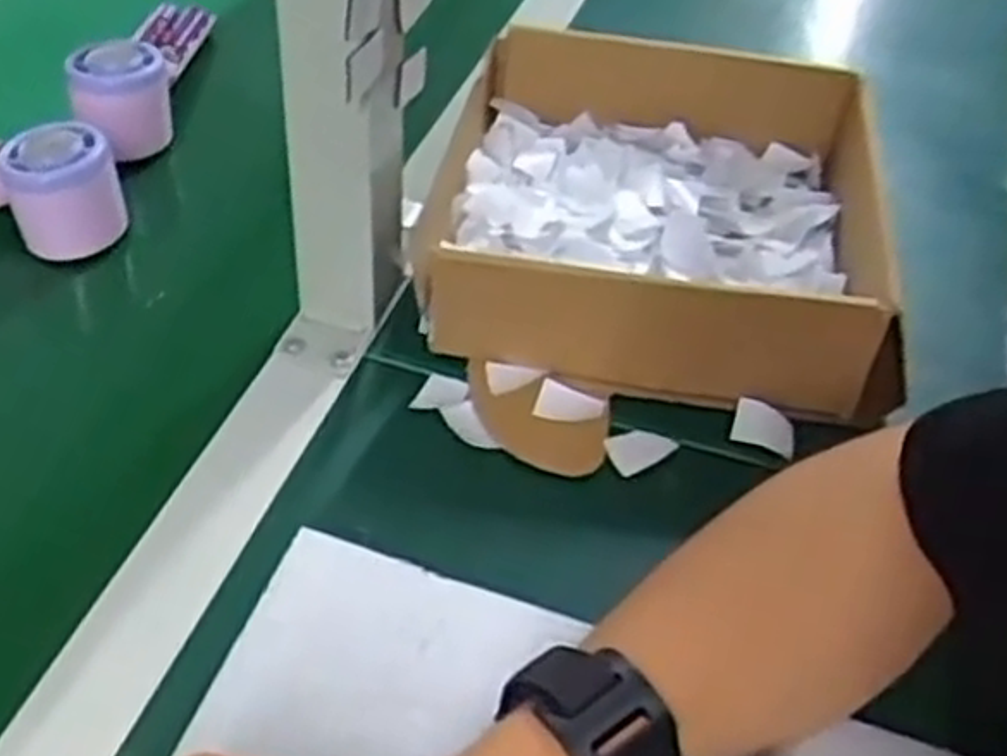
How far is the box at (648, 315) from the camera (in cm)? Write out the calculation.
Edge pixels: (412, 237), (892, 237)
True size ≈ 24.9 cm
Apparent size = 892 − 412 = 480 px
Focal length ≈ 1150 px
Depth = focal length × true size / apparent size = 1150 × 24.9 / 480 = 59.7 cm
